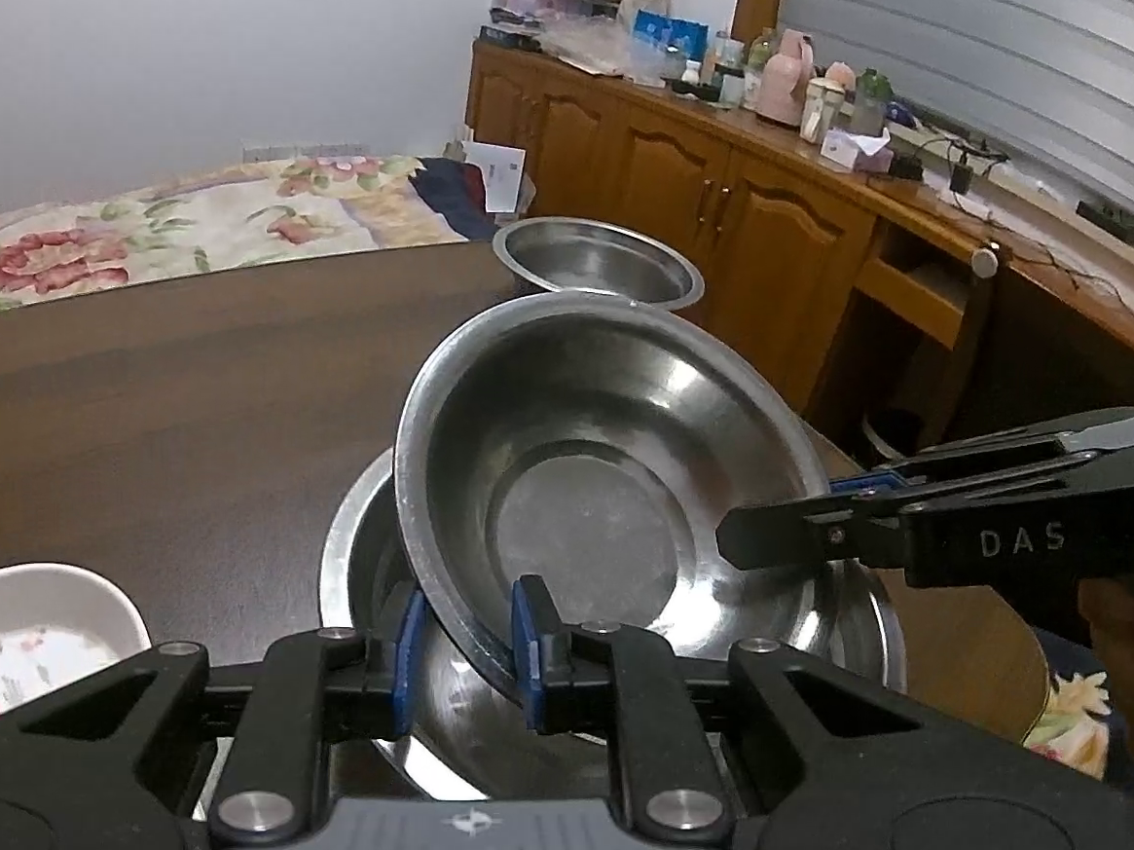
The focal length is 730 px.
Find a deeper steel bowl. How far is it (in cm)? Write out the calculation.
Location: (597, 263)
Opposite edges: (491, 242), (702, 277)
Apparent size = sqrt((702 - 491)^2 + (277 - 242)^2) = 214 px
Actual size ≈ 13.3 cm
Distance = focal length * actual size / apparent size = 730 * 13.3 / 214 = 45.4 cm
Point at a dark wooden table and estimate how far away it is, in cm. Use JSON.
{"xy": [82, 417], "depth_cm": 31.4}
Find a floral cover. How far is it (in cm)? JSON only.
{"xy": [82, 240], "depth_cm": 110.9}
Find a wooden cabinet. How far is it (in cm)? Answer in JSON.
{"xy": [713, 182], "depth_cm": 147.9}
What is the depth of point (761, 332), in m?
1.45
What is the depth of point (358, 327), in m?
0.41
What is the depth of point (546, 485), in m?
0.21
